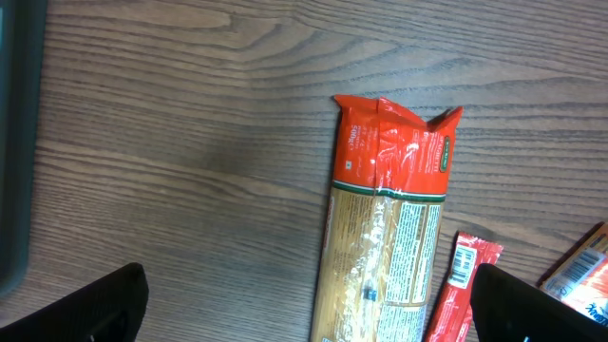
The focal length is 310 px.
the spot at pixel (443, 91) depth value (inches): 9.3
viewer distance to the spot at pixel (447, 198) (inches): 9.7
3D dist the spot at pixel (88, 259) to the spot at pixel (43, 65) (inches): 6.4
